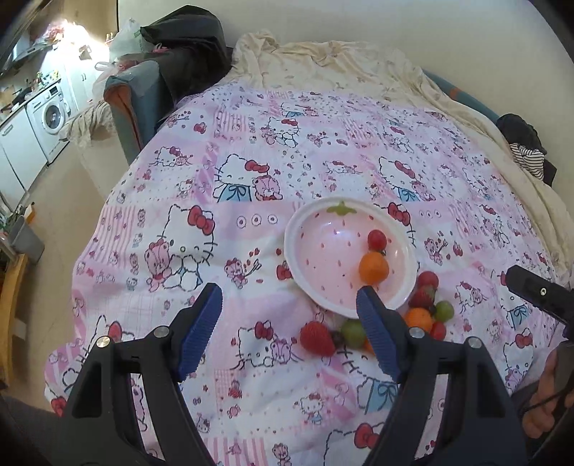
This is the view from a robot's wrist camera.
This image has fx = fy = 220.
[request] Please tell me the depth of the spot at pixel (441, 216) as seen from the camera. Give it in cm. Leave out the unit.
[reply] 36.0
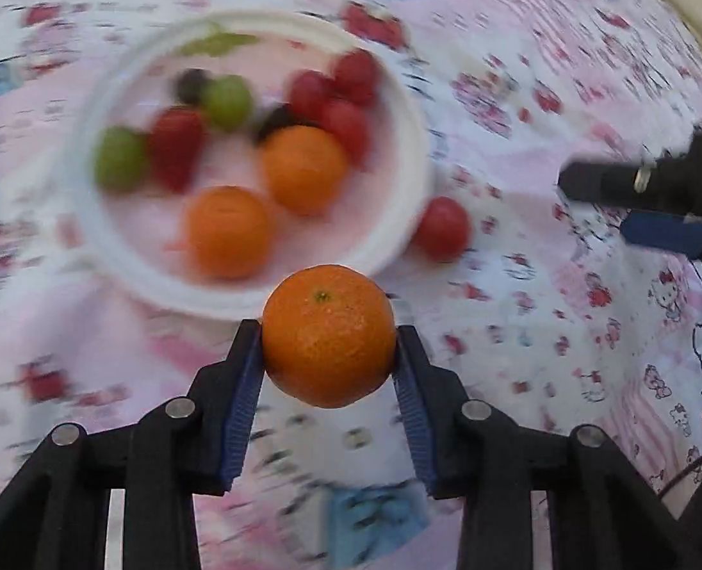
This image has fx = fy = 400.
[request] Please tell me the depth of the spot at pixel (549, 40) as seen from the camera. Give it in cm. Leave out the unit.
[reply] 25.8
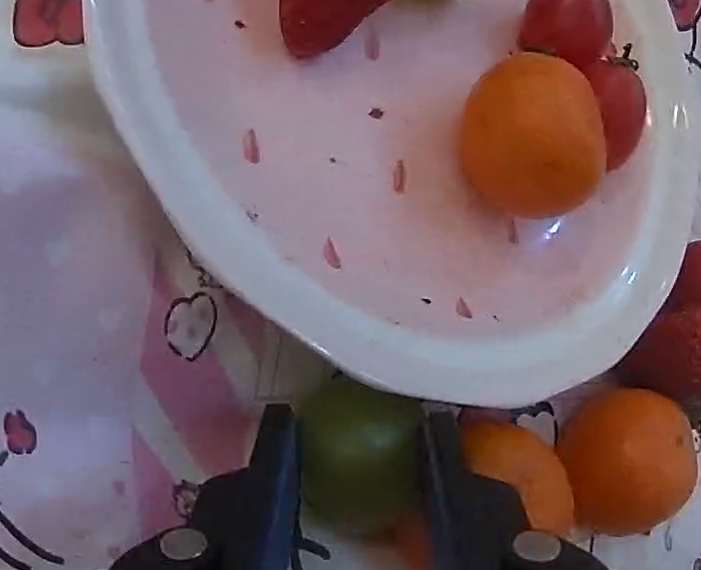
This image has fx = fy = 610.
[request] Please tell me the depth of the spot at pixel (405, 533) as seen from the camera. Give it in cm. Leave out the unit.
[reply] 13.3
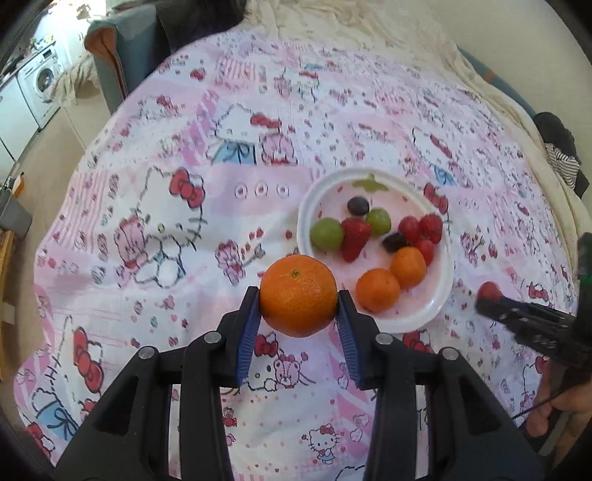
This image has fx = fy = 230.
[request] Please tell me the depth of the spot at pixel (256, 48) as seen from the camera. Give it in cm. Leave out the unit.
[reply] 42.3
